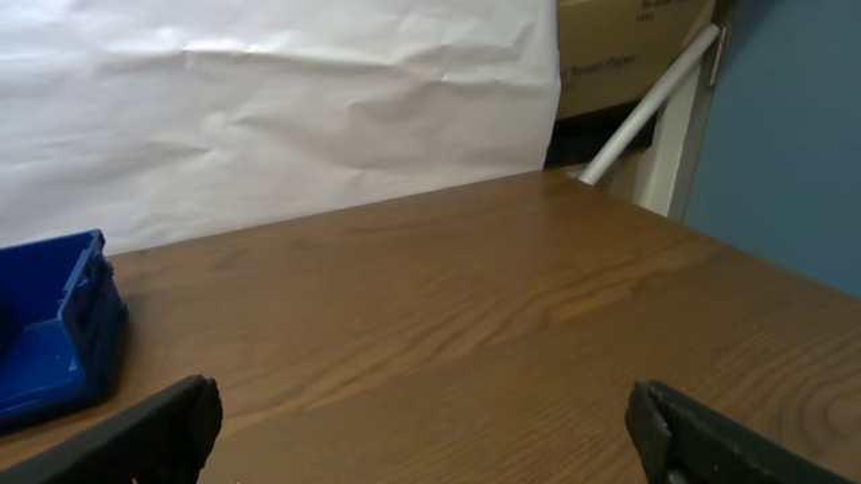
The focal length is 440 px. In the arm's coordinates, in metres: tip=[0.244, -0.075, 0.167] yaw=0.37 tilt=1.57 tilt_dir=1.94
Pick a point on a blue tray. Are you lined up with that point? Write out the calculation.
Blue tray: pixel (61, 389)
Going straight down, the gripper lands: below the image
Error right in the image ~ -0.264 m
Error up in the image ~ 0.139 m
Image right, in the arm's axes = (cos(yaw), sin(yaw)) = (cos(0.37), sin(0.37)) = (0.932, 0.362)
Image up, in the arm's axes = (-sin(yaw), cos(yaw)) = (-0.362, 0.932)
Move = error right * image right + error up * image up = -0.264 * (0.932, 0.362) + 0.139 * (-0.362, 0.932) = (-0.296, 0.034) m
Target = tip + move = (0.244, -0.075) + (-0.296, 0.034) = (-0.052, -0.041) m
Distance to move = sqrt((-0.296)**2 + 0.034**2) = 0.298 m
Lined up (within 0.02 m)? 0.298 >= 0.02, so no
